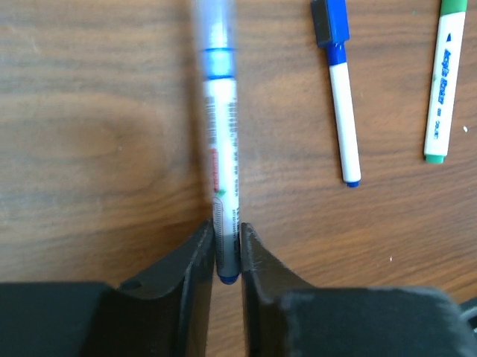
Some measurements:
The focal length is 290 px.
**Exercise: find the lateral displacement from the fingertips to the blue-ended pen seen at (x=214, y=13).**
Left 0.2 cm.

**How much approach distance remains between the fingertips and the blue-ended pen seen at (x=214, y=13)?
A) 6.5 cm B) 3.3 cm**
B

